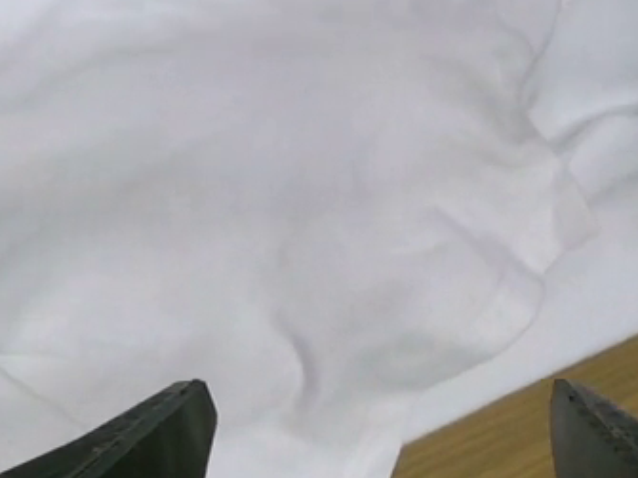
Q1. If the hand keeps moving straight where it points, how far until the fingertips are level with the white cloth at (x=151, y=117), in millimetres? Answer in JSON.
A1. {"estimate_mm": 109}

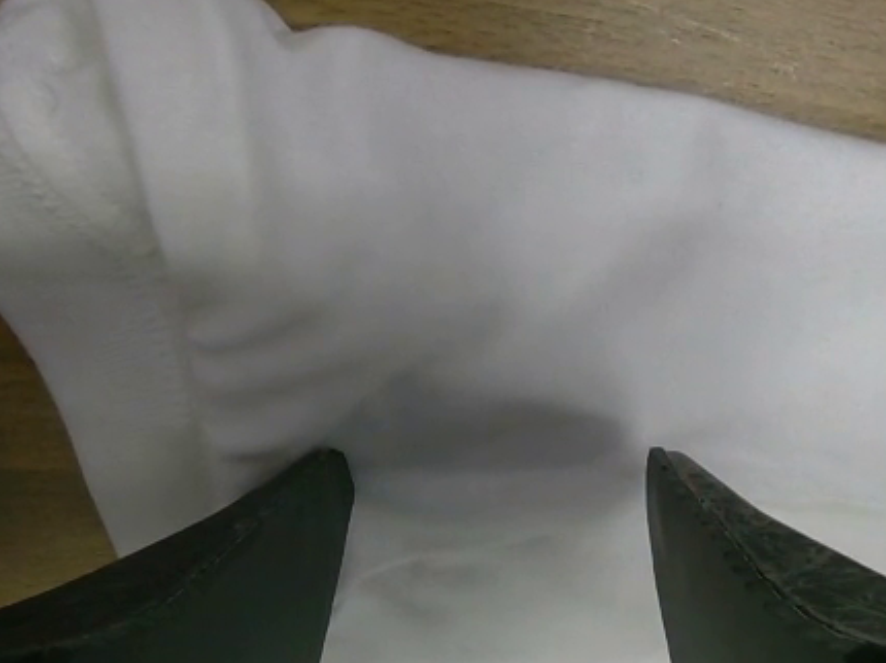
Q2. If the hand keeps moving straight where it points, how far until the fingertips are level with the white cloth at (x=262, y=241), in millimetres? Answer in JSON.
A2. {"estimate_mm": 17}

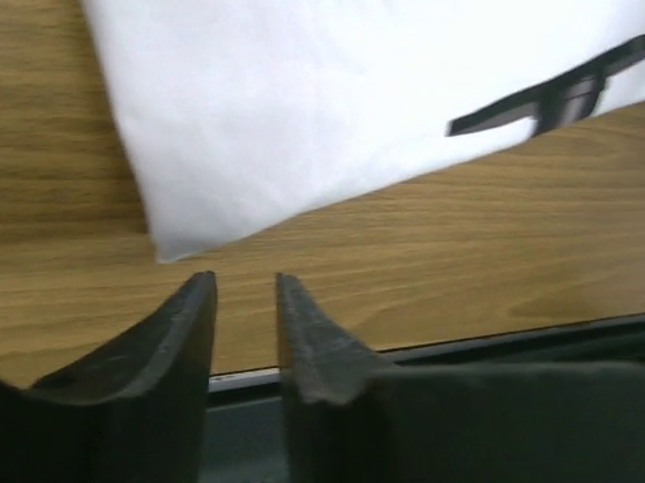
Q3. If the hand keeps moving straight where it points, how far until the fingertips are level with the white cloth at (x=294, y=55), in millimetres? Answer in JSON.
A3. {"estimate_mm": 47}

